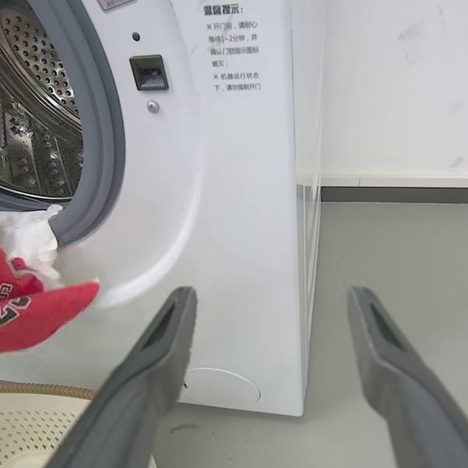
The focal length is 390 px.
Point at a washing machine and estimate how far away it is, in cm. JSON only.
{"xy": [124, 110], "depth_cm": 28.9}
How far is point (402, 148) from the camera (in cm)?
86.6
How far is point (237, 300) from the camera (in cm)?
39.2
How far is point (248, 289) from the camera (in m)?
0.377
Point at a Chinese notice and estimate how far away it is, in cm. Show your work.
Pixel: (231, 24)
Opposite edges: (206, 50), (262, 44)
Span in pixels = √((262 - 206)² + (50 - 44)²) = 56 px
Actual span ≈ 3.4 cm
Depth = focal length · actual span / span in pixels = 390 · 3.4 / 56 = 23.7 cm
